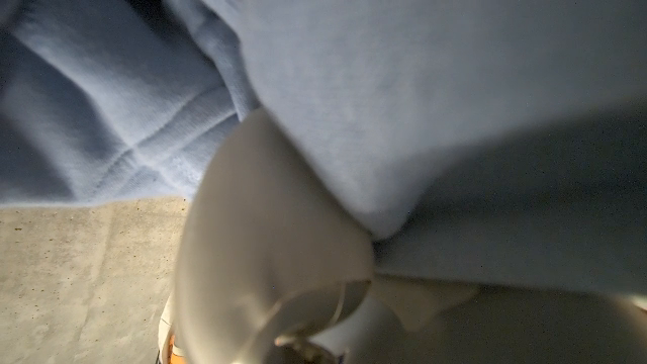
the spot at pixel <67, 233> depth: 649 millimetres
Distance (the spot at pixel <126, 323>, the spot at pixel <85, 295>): 207 millimetres
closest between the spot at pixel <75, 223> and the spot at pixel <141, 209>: the spot at pixel <75, 223>
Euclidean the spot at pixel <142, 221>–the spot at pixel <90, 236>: 132 millimetres
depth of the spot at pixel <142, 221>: 797 millimetres
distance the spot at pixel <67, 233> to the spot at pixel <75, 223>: 29 millimetres
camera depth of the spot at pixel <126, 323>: 863 millimetres
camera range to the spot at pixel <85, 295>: 728 millimetres
